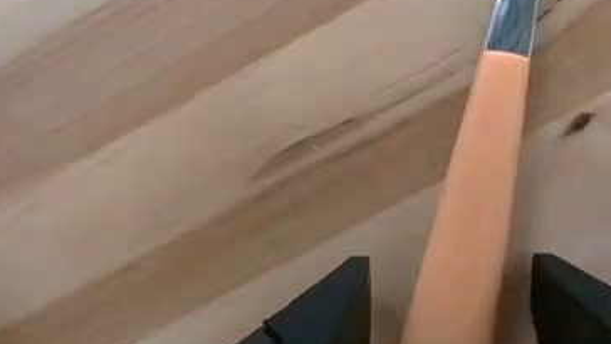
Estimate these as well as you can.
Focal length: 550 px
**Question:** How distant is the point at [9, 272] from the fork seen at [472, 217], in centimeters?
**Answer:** The distance of the fork seen at [472, 217] from the point at [9, 272] is about 10.7 cm.

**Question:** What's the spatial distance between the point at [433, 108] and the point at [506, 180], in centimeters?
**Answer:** The direct distance between the point at [433, 108] and the point at [506, 180] works out to 2.3 cm.

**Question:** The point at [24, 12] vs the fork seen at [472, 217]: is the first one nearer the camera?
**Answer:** no

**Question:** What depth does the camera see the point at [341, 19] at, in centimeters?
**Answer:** The camera is separated from the point at [341, 19] by 12.3 cm.

